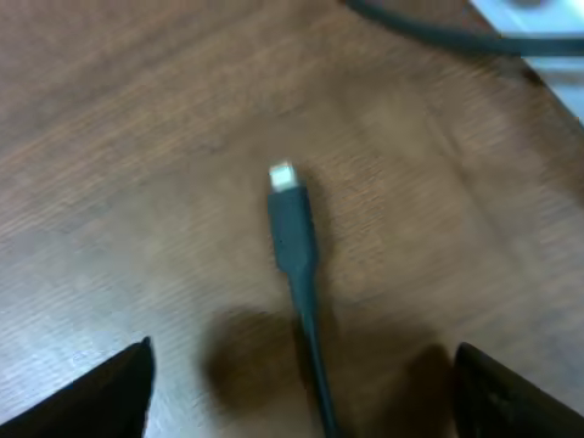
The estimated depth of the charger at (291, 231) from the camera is 11.2 cm.
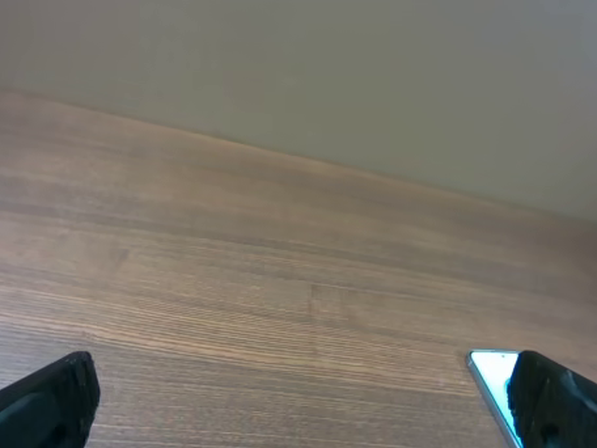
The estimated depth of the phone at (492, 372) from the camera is 34.9 cm.
